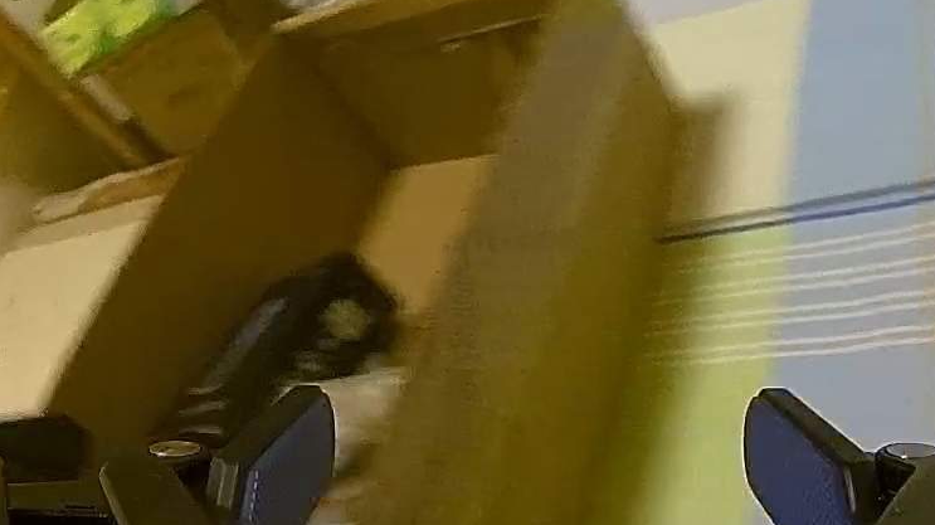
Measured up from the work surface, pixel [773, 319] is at 0 mm.
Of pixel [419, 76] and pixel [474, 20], pixel [419, 76] is lower.
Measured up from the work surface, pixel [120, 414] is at 96 mm.
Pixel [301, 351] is 69 mm above the work surface.
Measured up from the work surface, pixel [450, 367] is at 116 mm.
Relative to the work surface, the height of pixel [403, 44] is 95 mm.
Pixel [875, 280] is 0 mm above the work surface.
